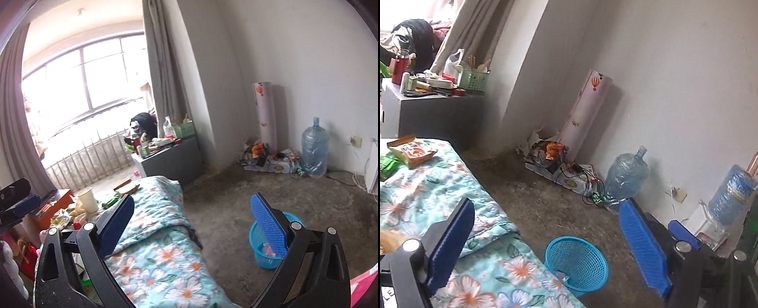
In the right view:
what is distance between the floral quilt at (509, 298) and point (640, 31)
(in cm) 173.4 cm.
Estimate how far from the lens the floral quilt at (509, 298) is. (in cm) 26.8 cm.
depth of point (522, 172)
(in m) 1.461 m.
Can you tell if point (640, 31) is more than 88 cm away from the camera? Yes.
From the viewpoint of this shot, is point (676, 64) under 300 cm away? Yes.
